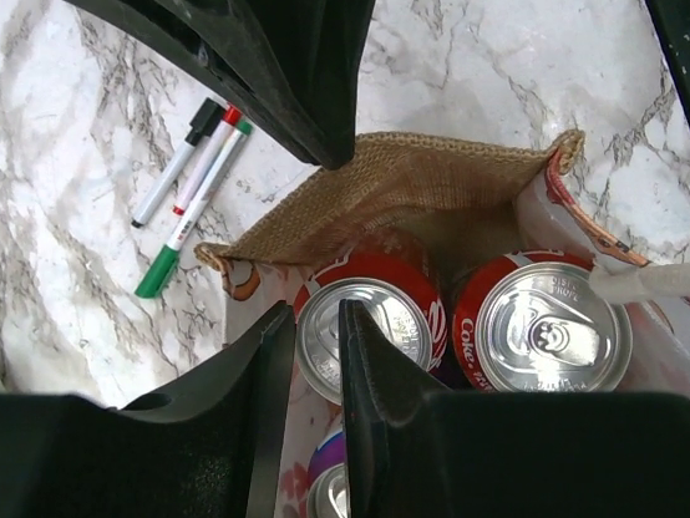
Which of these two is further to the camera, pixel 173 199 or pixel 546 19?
pixel 173 199

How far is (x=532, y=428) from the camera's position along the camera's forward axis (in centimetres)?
3.3

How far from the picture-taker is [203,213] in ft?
1.10

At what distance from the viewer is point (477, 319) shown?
7.09 inches

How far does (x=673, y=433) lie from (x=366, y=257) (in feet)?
0.53

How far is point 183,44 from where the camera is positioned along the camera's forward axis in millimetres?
104

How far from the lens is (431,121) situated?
0.30m

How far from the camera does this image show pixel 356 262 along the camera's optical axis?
192 millimetres

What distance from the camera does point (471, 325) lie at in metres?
0.18

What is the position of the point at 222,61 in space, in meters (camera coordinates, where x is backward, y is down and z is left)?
(-0.110, -0.045, 0.028)

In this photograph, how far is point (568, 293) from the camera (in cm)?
17.3

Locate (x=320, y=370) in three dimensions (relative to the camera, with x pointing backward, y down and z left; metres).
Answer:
(-0.187, 0.042, 0.009)

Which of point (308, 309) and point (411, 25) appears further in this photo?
point (411, 25)

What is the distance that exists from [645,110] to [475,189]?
0.14 meters

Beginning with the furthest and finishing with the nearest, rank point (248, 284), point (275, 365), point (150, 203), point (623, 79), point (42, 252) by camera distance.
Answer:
point (42, 252)
point (150, 203)
point (623, 79)
point (248, 284)
point (275, 365)

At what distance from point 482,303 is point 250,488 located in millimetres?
120

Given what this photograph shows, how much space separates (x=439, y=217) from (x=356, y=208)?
0.10 metres
